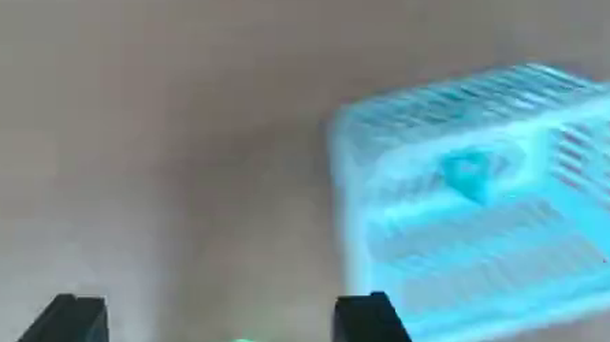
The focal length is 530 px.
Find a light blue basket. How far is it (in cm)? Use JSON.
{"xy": [513, 203], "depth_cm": 67.0}
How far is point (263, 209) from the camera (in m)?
0.63
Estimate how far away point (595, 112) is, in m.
0.43
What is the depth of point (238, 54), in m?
0.55
